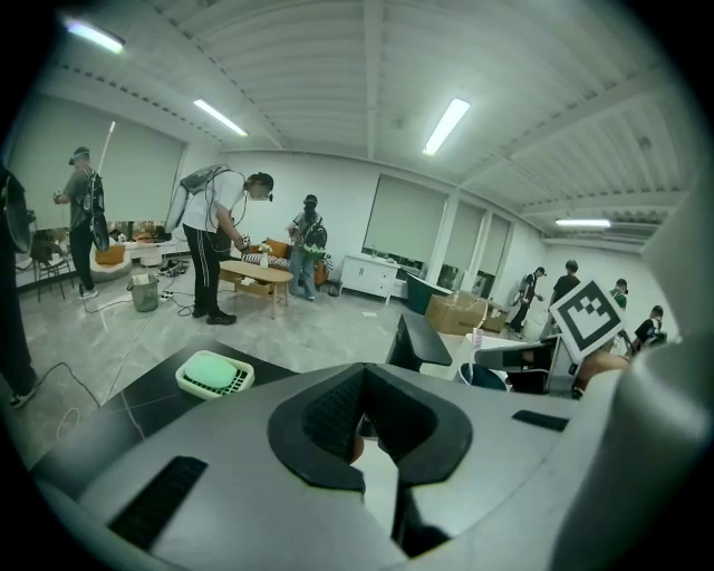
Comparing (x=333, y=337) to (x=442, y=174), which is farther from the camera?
(x=442, y=174)

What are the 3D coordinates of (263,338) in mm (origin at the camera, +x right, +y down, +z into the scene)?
(-907, 511, 1391)

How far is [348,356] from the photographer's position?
1479 mm

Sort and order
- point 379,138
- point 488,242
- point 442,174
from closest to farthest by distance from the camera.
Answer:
point 379,138, point 442,174, point 488,242

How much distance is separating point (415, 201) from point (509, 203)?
2.174 m

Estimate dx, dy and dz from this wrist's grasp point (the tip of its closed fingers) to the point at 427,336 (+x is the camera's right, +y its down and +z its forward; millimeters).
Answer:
(66, 6, 67)

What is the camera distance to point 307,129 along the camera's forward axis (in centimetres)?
228.7

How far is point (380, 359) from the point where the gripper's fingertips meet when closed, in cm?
159.1

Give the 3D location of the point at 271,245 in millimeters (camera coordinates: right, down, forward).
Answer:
(-1833, -764, 3145)

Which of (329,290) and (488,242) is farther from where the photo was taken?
(488,242)

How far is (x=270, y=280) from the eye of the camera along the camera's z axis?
1629 mm

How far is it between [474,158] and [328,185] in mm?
2733

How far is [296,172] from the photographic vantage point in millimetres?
3037

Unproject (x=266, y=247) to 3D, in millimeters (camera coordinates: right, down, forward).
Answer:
(-1189, -453, 1905)

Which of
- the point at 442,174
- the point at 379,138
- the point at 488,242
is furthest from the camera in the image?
the point at 488,242

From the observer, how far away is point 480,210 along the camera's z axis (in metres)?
3.199

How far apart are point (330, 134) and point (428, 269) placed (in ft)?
10.780

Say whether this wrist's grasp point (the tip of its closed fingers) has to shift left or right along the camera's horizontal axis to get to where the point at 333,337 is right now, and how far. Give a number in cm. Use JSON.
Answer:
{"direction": "left", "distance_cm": 31.2}

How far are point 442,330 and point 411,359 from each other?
255.8 cm

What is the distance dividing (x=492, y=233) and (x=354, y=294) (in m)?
3.475

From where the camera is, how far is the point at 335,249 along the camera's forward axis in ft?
11.254

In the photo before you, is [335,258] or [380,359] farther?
[335,258]

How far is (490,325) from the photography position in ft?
9.021

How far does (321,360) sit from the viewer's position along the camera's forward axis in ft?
4.405

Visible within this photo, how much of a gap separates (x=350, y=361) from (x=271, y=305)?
1.322 meters

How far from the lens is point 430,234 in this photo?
339.5 centimetres

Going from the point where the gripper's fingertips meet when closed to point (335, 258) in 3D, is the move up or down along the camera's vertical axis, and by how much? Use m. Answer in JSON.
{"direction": "up", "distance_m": 0.582}
